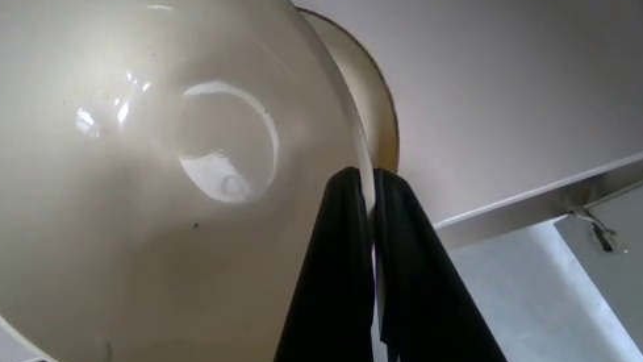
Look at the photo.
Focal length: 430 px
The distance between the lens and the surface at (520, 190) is 23 centimetres.
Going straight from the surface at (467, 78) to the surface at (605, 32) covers 7 centimetres.
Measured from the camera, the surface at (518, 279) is 56 centimetres away.
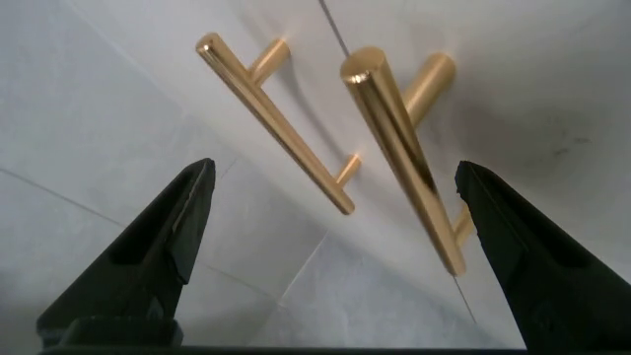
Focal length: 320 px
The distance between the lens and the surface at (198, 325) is 76 centimetres.
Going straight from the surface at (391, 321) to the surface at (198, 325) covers 45 centimetres.
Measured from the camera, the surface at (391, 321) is 70 centimetres away.
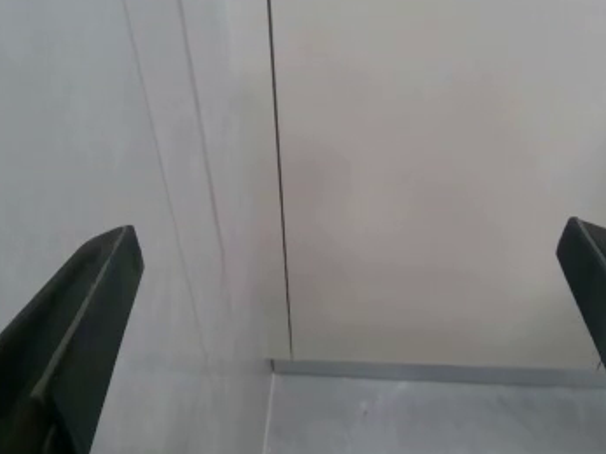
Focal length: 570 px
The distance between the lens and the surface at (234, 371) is 58 centimetres.
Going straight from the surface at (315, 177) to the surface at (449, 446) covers 43 centimetres.
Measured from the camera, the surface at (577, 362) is 77 centimetres away.
